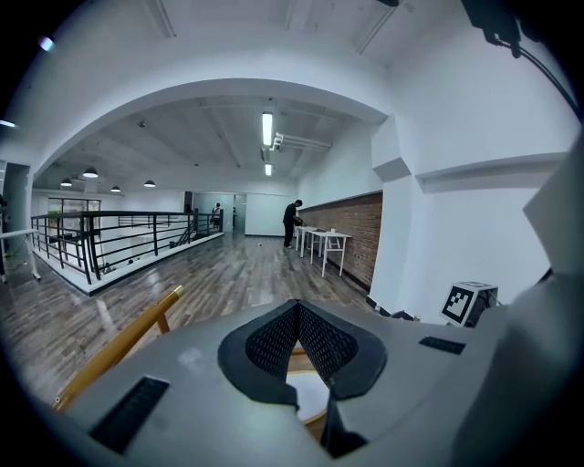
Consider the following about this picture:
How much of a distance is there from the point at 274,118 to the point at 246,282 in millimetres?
3170

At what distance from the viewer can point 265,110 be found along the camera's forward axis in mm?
2173

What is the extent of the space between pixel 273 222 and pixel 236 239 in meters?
1.67

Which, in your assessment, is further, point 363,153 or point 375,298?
point 363,153

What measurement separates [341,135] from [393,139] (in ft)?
5.80

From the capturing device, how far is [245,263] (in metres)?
2.74

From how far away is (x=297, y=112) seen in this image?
7.129 ft

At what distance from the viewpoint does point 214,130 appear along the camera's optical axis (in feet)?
9.19

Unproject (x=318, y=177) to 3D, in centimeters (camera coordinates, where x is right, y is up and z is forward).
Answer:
(65.3, 154.3, 363.2)

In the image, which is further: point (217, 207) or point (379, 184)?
point (217, 207)

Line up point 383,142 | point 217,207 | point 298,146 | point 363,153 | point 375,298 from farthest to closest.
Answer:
1. point 217,207
2. point 298,146
3. point 363,153
4. point 375,298
5. point 383,142

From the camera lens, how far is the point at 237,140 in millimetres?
3411

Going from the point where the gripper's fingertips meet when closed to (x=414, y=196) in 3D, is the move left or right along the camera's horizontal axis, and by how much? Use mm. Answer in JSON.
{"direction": "right", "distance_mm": 1091}

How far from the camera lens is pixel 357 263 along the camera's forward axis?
2100 millimetres

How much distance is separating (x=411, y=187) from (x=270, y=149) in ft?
10.69

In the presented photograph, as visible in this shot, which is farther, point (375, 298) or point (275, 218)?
point (275, 218)

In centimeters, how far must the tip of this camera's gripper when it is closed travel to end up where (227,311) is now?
152.2

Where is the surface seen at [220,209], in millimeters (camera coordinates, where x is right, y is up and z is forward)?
(-3066, 978, 5217)

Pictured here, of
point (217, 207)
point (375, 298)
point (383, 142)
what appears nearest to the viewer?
point (383, 142)

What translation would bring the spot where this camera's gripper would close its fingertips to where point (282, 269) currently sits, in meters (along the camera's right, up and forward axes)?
(-0.251, -0.640, 2.455)

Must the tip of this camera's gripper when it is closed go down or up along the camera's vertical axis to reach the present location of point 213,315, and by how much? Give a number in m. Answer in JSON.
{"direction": "down", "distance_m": 0.760}

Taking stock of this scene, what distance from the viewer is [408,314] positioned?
1.08 metres

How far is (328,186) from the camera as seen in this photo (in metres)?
3.06

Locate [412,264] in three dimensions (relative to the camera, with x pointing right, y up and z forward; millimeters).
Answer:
(1131, -307, 1077)

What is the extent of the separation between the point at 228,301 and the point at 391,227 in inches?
77.47

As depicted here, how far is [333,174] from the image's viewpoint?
2.79 m

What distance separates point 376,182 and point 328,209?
5.633 feet
